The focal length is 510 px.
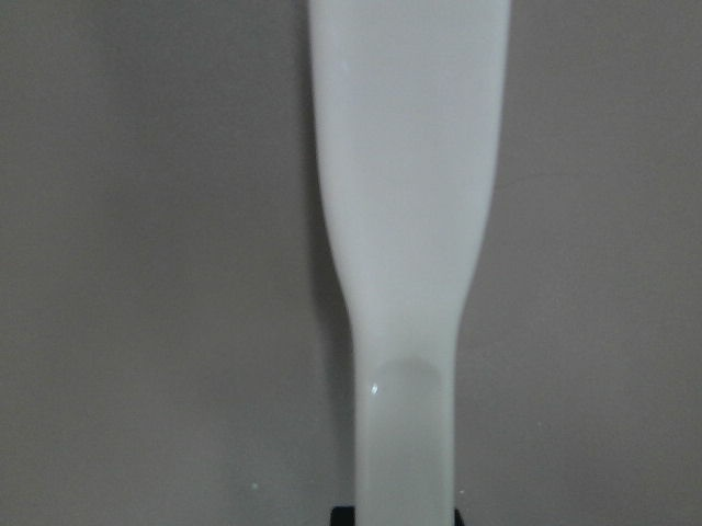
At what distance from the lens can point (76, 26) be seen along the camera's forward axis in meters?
0.184

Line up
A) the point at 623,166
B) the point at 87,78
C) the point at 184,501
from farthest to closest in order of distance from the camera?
the point at 184,501 > the point at 623,166 > the point at 87,78

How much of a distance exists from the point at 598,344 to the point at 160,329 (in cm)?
19.4

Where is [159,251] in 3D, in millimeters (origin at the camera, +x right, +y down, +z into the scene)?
(-78, -4, 206)

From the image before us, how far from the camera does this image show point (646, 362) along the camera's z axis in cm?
23.5

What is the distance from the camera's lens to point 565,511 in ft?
0.824

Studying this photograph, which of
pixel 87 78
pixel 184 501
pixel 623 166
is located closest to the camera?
pixel 87 78

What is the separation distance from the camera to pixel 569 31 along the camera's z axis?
0.645ft

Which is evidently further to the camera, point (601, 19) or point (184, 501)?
point (184, 501)

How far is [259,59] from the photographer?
19.1 cm

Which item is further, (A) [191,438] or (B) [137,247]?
(A) [191,438]

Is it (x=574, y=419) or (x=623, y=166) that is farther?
(x=574, y=419)

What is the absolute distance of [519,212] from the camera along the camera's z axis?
0.213 metres

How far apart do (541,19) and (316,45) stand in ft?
0.287

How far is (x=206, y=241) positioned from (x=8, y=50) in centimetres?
9.9

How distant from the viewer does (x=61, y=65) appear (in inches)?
7.36

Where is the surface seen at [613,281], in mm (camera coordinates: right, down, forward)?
(115, 9, 224)

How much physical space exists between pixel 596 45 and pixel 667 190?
2.70 inches

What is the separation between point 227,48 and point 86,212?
8.5 centimetres

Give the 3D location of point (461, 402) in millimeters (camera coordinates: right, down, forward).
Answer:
(50, 65, 233)

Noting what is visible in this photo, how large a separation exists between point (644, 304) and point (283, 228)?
0.537ft

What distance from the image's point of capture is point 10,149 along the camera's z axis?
193 mm

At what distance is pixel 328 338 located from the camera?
220mm
